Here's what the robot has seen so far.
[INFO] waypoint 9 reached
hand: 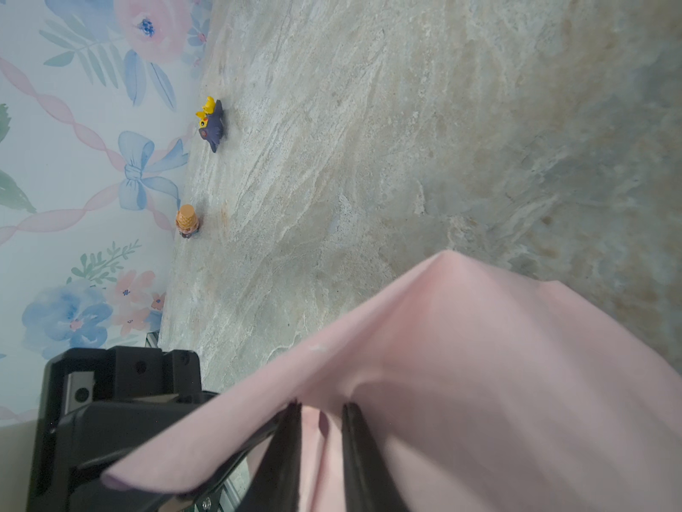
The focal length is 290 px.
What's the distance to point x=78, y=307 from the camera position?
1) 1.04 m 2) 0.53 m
2) 0.53 m
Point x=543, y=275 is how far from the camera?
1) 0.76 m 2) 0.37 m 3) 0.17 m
3) 0.17 m
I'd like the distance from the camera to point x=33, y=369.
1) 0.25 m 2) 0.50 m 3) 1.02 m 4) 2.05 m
2) 0.50 m
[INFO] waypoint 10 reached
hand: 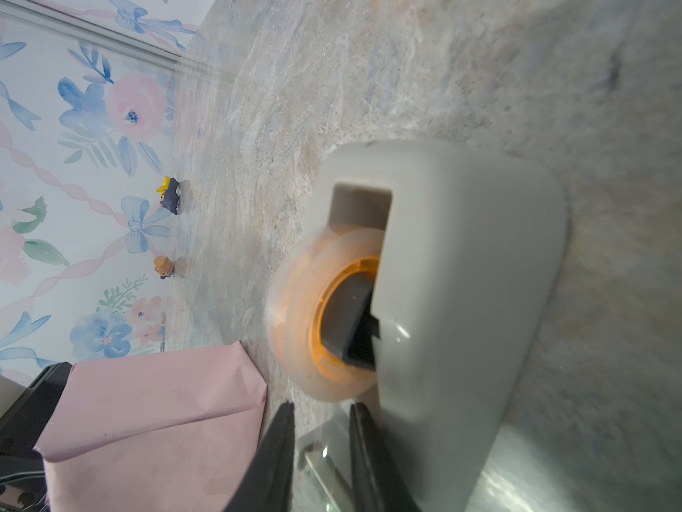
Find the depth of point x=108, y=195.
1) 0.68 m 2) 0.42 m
1) 0.68 m
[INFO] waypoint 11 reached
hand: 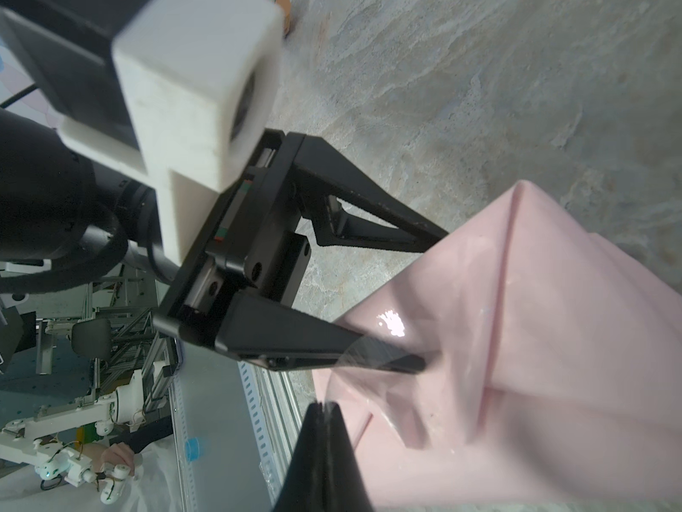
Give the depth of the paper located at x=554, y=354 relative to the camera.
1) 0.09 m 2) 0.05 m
1) 0.09 m
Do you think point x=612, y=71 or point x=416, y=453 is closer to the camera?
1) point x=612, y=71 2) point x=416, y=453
2) point x=416, y=453
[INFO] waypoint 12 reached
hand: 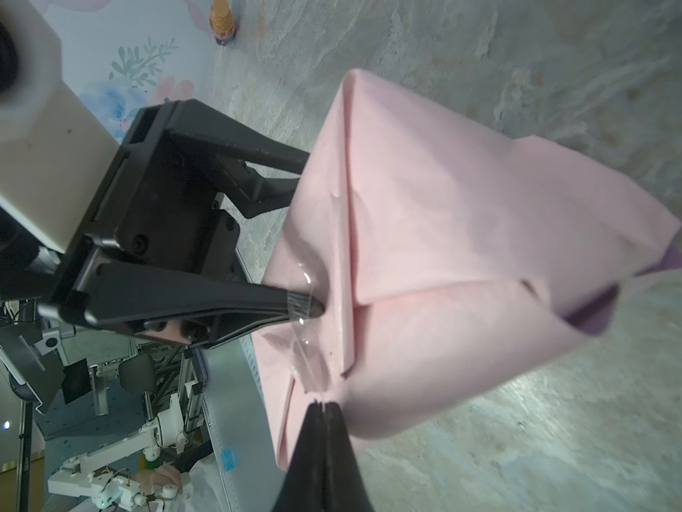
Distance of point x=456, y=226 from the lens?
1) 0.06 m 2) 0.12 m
1) 0.06 m
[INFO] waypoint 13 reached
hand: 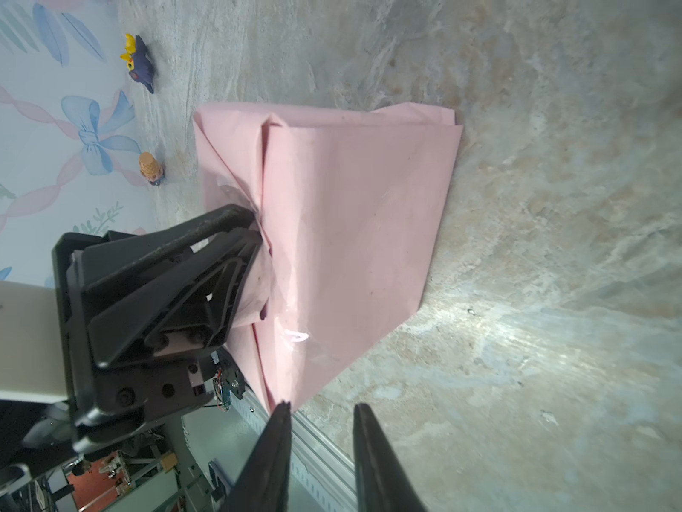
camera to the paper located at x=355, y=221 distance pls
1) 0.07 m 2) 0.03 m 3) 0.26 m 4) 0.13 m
4) 0.13 m
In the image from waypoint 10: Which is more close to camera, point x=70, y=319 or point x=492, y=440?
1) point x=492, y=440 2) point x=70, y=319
1) point x=492, y=440
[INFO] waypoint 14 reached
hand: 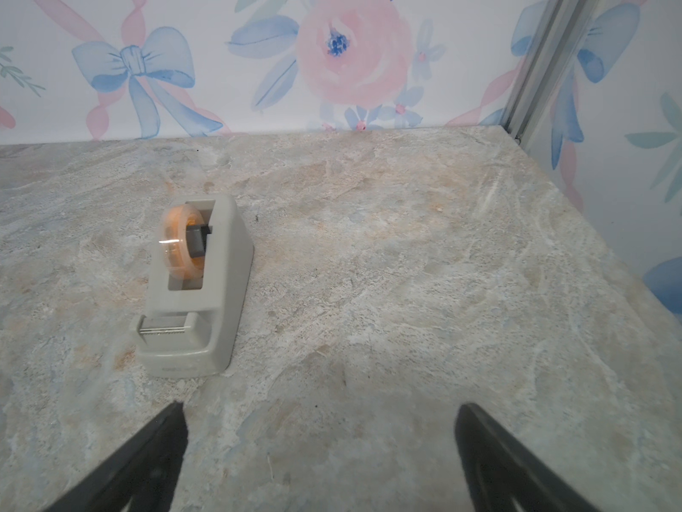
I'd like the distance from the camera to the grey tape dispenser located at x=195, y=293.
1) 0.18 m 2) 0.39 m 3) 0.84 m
1) 0.18 m
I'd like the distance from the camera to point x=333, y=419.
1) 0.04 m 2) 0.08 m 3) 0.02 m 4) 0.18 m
4) 0.18 m
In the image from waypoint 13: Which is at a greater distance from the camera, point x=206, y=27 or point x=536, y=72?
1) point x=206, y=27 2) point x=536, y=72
1) point x=206, y=27
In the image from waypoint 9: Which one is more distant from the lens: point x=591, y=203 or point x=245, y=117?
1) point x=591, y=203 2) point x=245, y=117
2) point x=245, y=117
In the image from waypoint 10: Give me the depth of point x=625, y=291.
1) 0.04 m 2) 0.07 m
2) 0.07 m
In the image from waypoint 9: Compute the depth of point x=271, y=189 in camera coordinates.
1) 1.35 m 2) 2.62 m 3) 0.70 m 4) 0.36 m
4) 0.36 m
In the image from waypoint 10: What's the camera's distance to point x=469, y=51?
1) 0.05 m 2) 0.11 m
2) 0.11 m
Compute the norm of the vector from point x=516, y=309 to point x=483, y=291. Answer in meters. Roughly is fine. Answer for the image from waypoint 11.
0.01 m
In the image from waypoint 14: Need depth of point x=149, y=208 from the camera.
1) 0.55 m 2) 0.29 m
2) 0.29 m
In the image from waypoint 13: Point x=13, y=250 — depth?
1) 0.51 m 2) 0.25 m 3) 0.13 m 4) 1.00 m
1) 0.51 m
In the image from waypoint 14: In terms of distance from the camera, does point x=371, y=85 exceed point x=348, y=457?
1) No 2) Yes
2) Yes
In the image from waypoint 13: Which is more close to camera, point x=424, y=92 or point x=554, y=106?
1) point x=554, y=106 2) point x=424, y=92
1) point x=554, y=106
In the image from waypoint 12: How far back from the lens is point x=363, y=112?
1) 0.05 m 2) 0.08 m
2) 0.08 m
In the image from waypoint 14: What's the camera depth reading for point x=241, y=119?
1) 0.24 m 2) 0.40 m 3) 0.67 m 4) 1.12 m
2) 0.40 m
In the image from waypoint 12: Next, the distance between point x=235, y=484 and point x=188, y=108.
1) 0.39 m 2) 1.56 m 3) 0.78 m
3) 0.78 m
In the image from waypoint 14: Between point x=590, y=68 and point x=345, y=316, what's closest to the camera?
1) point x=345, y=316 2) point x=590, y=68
1) point x=345, y=316
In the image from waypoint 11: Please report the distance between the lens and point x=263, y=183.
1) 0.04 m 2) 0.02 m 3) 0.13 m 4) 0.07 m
3) 0.13 m
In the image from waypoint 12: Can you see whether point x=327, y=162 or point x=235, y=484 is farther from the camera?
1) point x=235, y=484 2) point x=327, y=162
1) point x=235, y=484
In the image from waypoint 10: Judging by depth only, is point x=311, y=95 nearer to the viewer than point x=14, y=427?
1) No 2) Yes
2) Yes
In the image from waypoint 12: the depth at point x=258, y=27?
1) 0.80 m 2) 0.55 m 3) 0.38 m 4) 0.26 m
3) 0.38 m
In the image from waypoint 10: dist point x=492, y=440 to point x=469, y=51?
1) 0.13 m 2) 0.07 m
1) 0.13 m
